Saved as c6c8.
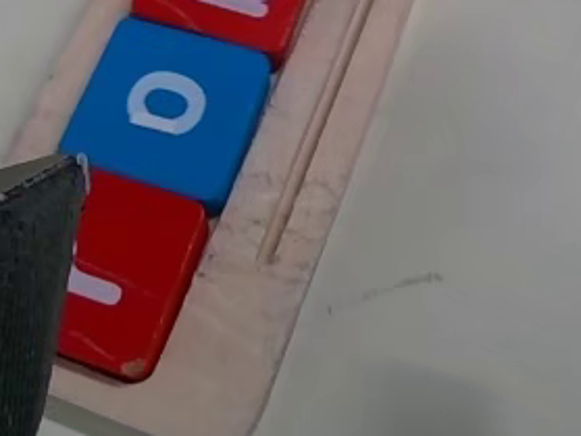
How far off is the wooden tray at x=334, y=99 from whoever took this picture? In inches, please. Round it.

6

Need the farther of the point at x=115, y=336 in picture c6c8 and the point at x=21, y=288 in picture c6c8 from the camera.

point at x=115, y=336 in picture c6c8

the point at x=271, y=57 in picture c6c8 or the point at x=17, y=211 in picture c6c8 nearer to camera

point at x=17, y=211 in picture c6c8

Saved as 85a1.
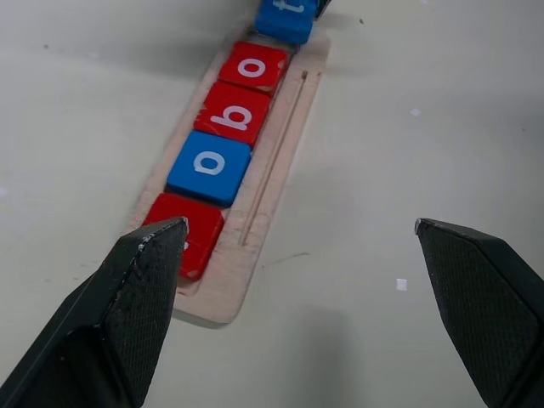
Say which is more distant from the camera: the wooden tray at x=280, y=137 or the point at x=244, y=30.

point at x=244, y=30

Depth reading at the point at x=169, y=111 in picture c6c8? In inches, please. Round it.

6

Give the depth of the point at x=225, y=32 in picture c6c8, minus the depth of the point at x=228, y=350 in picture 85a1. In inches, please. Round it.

1

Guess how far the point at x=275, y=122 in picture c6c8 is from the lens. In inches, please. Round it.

6

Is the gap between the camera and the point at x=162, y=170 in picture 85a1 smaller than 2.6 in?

no

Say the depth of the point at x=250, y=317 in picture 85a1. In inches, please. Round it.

5

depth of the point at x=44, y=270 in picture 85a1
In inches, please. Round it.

5

